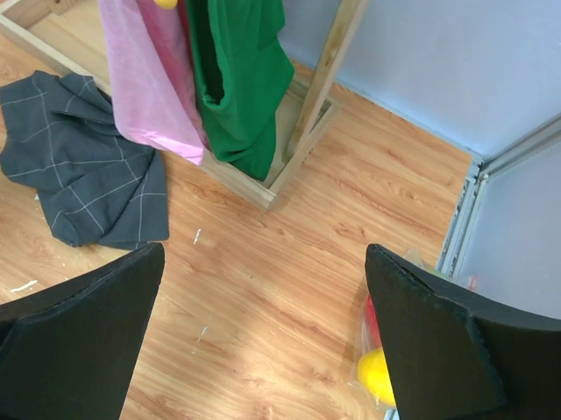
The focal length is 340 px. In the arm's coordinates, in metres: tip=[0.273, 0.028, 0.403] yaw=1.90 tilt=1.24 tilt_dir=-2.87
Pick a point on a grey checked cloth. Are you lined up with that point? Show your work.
Grey checked cloth: pixel (98, 181)
Where the gripper would land if it went straight down: (228, 314)
Offset right in the image ≈ -0.205 m
Offset up in the image ≈ 0.185 m
Image right, in the arm's axes = (cos(yaw), sin(yaw)) = (cos(1.90), sin(1.90)) = (-0.323, 0.946)
Image up, in the arm's axes = (-sin(yaw), cos(yaw)) = (-0.946, -0.323)
Move = offset right × image right + offset up × image up = -0.205 × (-0.323, 0.946) + 0.185 × (-0.946, -0.323) = (-0.109, -0.254) m
New position = tip + move = (0.273, 0.028) + (-0.109, -0.254) = (0.164, -0.226) m
Distance to move = √((-0.109)² + (-0.254)²) = 0.276 m
Lined up (within 0.02 m)? 0.276 ≥ 0.02, so no
